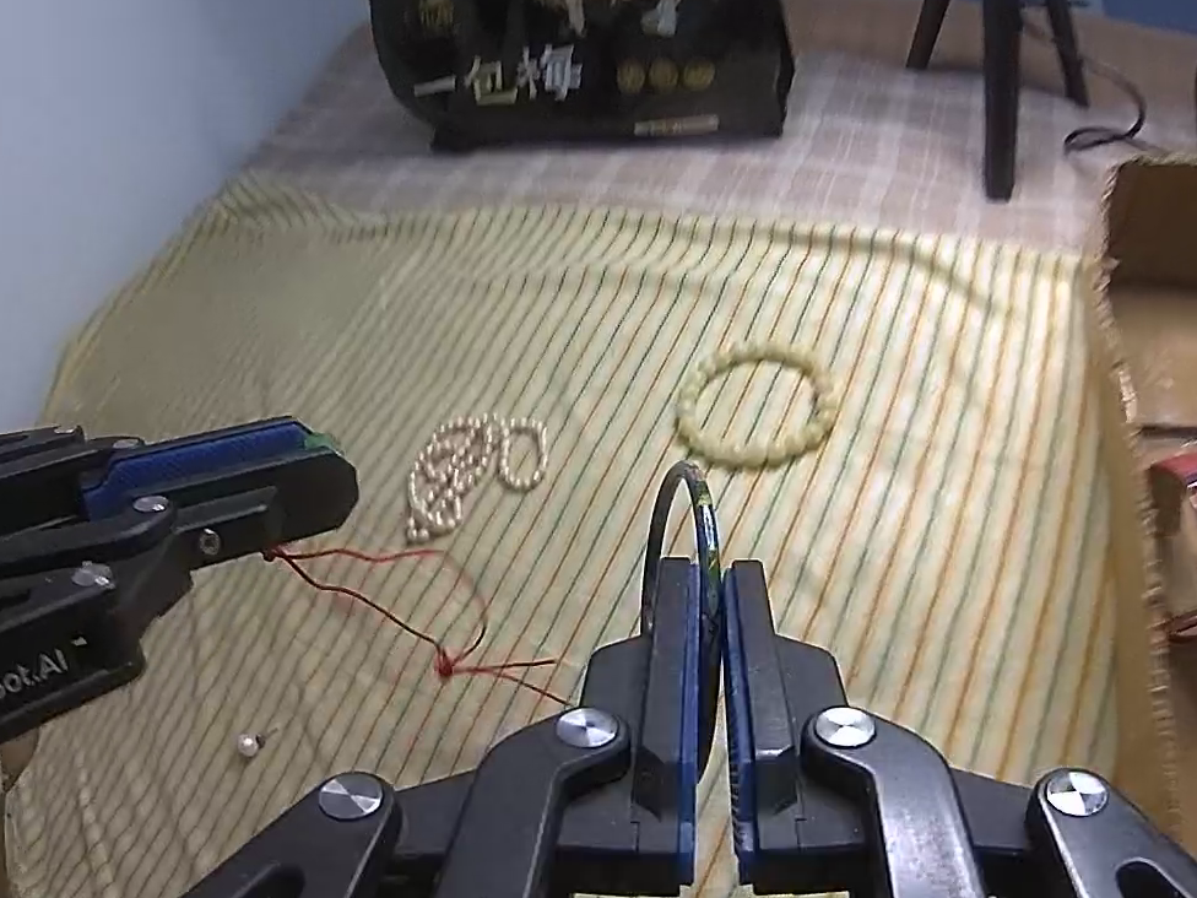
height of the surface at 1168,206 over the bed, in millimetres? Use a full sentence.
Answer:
Measured up from the bed, the surface at 1168,206 is at 46 mm.
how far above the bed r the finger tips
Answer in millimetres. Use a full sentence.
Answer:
The fingertips are 117 mm off the bed.
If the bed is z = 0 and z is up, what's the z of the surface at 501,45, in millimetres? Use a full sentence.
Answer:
Relative to the bed, the height of the surface at 501,45 is 65 mm.
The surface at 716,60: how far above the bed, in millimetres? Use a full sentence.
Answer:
Measured up from the bed, the surface at 716,60 is at 48 mm.
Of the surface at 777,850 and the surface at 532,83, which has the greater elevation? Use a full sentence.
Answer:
Of the surface at 777,850 and the surface at 532,83, the surface at 777,850 is higher.
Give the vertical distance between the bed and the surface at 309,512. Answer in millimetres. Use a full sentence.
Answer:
The surface at 309,512 is 124 mm above the bed.
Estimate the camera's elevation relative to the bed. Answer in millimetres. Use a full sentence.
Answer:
The lens's height over the bed is 240 mm.
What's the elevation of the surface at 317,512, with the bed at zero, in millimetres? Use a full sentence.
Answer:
Measured up from the bed, the surface at 317,512 is at 123 mm.
